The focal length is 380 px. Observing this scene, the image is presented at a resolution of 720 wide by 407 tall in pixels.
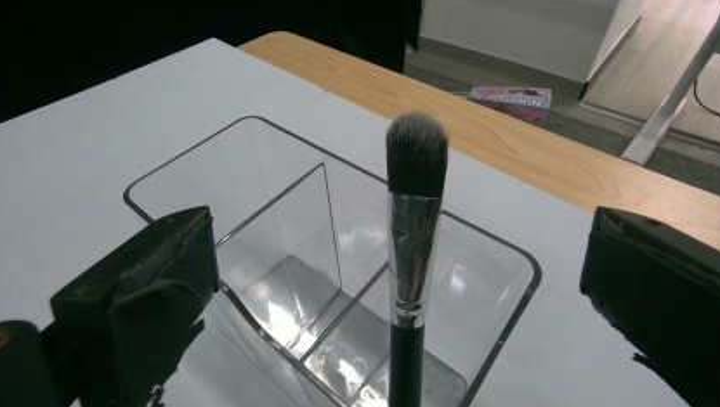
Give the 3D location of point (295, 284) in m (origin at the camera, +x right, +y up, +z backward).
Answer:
(-0.035, -0.045, -0.208)

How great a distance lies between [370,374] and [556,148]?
0.255m

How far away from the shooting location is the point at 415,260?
0.119m

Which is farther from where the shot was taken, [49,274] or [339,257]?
[49,274]

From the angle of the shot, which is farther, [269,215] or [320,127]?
[320,127]

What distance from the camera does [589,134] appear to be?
52.47 inches

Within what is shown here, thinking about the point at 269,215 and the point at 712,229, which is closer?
the point at 269,215

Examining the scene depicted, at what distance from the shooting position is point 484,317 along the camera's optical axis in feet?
0.452

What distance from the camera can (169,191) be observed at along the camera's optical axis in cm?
14.3

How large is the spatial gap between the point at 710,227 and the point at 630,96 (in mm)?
1544

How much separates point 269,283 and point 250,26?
1.060 meters

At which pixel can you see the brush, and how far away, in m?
[417, 168], 0.111 m

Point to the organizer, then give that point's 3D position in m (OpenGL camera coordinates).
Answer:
(210, 142), at (-0.060, 0.024, -0.150)

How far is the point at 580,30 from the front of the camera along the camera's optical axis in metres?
1.332

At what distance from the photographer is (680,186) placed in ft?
0.945

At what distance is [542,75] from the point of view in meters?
1.500

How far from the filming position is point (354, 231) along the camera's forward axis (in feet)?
0.542

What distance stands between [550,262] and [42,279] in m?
0.306

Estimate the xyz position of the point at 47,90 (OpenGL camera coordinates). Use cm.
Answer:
(-62.2, 22.5, -74.5)
